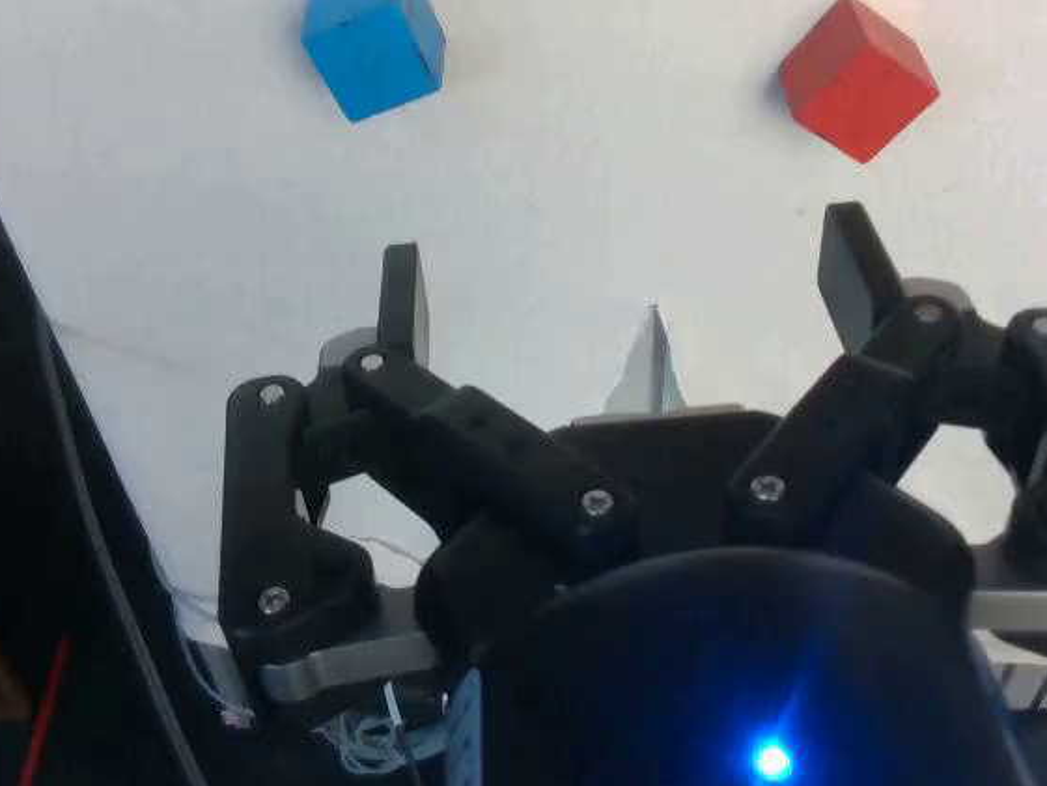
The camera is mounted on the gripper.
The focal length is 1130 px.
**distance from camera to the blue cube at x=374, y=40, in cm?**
51.5cm

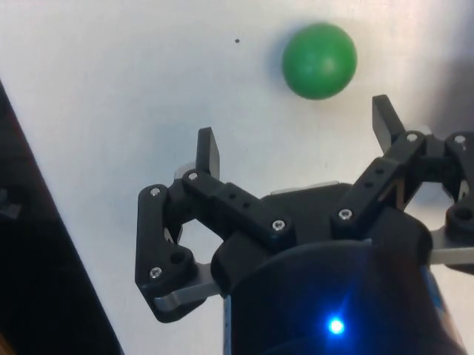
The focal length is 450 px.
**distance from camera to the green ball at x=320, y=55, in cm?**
25.1cm

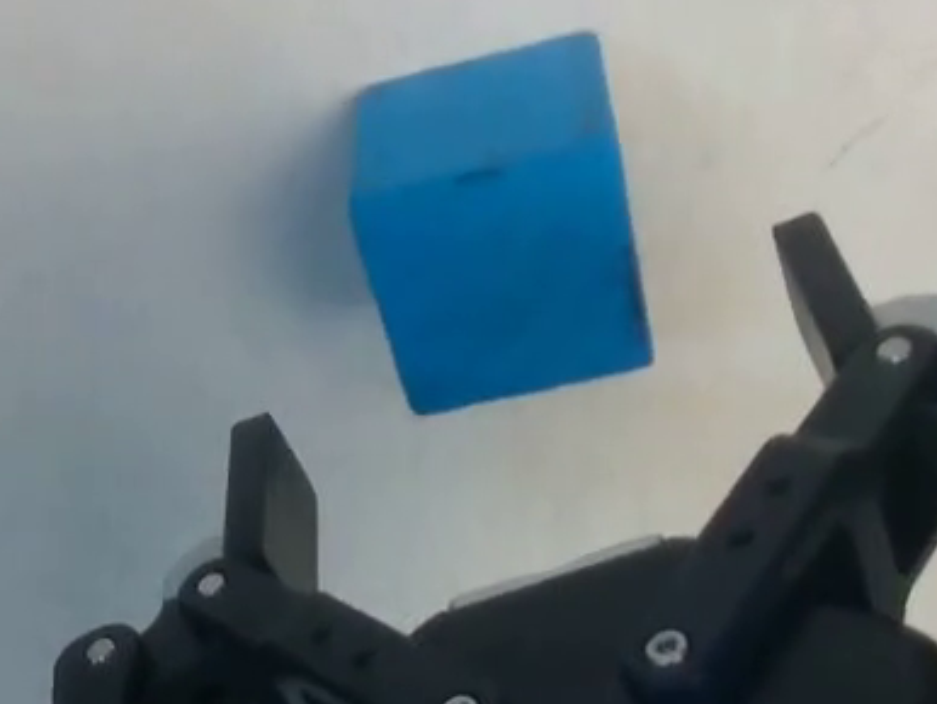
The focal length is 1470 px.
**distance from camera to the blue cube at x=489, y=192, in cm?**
26.3cm

